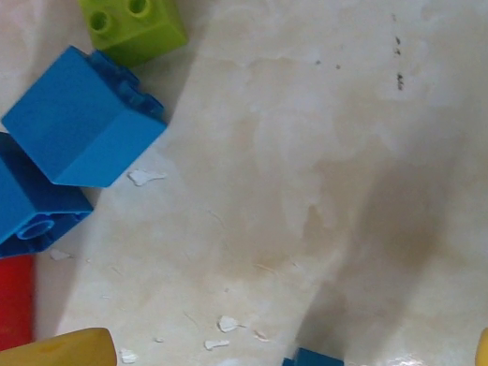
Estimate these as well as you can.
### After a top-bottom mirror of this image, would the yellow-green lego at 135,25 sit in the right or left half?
left

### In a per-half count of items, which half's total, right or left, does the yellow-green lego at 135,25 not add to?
right

